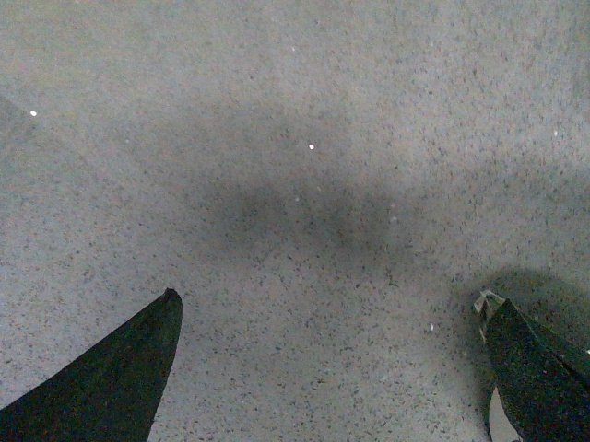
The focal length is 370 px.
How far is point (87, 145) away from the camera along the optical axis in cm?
37.1

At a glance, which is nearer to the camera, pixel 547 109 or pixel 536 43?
pixel 547 109

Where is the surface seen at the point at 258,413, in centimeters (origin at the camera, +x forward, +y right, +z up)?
(25.0, -2.5, -12.8)

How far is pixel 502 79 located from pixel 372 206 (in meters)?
0.163

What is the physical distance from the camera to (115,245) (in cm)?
31.6

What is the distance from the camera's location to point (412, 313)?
0.257 meters

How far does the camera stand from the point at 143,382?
0.080m

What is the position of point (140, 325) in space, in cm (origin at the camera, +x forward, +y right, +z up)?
(8.2, -3.5, -2.2)

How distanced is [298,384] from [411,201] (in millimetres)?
159

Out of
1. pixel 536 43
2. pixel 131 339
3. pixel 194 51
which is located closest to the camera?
pixel 131 339

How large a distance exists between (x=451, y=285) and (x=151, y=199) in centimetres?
25.7

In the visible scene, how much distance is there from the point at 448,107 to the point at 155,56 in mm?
314

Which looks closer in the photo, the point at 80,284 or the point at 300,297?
the point at 300,297

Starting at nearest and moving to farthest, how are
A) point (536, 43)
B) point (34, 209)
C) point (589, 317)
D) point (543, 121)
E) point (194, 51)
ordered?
point (589, 317) → point (543, 121) → point (536, 43) → point (34, 209) → point (194, 51)

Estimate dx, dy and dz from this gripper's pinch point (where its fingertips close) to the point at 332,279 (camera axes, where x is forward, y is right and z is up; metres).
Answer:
(0.173, 0.019, -0.018)

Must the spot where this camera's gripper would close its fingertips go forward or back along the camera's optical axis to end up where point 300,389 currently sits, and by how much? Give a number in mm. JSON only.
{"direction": "forward", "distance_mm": 151}

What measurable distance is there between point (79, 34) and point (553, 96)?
51.7cm

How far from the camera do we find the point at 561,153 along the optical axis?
27.7cm

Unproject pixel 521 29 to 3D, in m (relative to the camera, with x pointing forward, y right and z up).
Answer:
(0.331, 0.206, 0.179)

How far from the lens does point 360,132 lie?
0.317m

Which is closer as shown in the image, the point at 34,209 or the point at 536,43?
the point at 536,43

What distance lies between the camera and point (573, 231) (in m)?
0.254

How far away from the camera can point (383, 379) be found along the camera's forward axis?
246 millimetres

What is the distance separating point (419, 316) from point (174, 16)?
42.2 centimetres

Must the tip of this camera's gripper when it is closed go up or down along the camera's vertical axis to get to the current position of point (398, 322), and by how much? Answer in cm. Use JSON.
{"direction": "down", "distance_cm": 4.6}

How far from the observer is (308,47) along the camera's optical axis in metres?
0.369

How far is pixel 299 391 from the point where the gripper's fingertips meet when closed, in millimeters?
176
